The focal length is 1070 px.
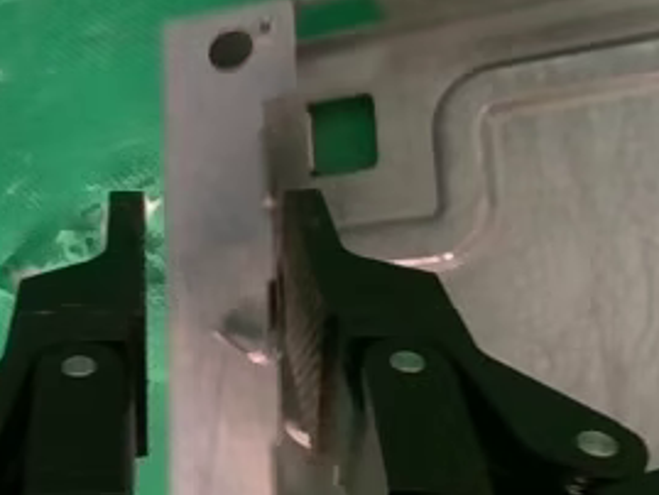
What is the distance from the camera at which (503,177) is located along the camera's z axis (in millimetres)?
186

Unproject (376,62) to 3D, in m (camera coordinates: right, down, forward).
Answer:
(0.008, -0.034, 0.197)

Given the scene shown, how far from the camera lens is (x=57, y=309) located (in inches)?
5.14

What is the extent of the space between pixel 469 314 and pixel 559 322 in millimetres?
14

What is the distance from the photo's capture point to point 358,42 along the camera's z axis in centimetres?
19.9

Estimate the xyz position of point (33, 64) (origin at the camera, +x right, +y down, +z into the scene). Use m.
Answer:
(-0.065, -0.040, 0.225)

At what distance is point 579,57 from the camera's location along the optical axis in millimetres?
187

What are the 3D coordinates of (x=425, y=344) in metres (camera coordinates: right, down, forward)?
(0.010, 0.011, 0.127)

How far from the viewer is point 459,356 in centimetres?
12.7

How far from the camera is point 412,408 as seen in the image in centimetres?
11.5

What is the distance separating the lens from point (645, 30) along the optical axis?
18.5cm

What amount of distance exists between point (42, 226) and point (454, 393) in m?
0.12

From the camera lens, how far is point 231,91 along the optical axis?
0.18 m

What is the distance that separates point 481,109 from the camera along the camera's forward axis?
0.19m

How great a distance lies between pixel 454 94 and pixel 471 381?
7.9 cm
